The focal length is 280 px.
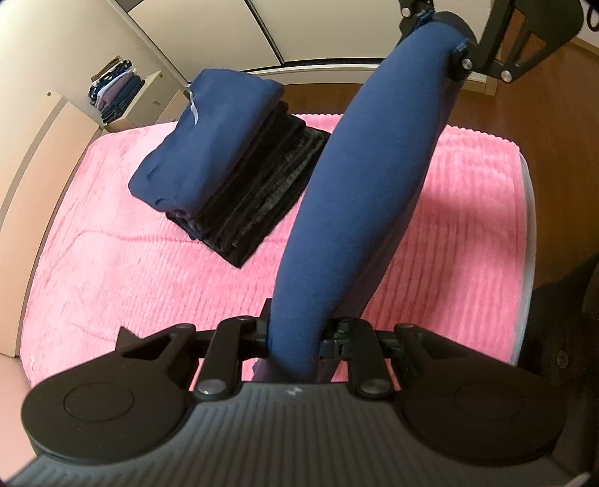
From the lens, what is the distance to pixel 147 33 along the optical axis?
133.7cm

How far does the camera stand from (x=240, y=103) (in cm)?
40.7

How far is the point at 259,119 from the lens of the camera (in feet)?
1.362

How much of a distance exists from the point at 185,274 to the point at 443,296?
51.3 cm

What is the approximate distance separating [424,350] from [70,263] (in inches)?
47.71

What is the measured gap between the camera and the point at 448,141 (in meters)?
0.465

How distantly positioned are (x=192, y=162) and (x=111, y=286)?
0.523 m

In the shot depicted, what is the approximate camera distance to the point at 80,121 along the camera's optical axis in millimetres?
1141

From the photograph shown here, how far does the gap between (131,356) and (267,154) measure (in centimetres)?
44.5

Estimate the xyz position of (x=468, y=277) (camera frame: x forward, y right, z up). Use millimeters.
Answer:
(375, 270, -57)

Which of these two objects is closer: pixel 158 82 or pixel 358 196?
pixel 358 196

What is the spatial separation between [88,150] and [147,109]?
42.5cm

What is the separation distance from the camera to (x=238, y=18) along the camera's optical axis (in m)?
1.195

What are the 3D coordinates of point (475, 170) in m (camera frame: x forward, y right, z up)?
(0.425, 0.332, 0.129)

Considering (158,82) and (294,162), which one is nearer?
(294,162)

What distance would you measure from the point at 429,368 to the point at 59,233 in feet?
4.962

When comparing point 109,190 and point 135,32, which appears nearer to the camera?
point 109,190

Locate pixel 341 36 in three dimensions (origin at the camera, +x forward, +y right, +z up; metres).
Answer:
(1.148, 0.242, 1.051)

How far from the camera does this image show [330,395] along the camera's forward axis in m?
0.061

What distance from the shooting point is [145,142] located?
909 millimetres

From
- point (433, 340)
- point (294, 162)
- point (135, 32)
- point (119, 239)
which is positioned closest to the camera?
point (433, 340)

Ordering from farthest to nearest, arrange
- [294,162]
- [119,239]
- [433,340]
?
[119,239]
[294,162]
[433,340]

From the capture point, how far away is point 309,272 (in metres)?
0.100
